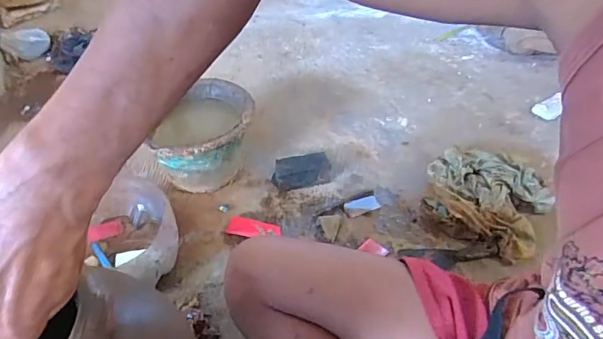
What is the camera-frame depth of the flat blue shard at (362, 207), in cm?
93.3
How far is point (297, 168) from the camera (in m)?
0.947
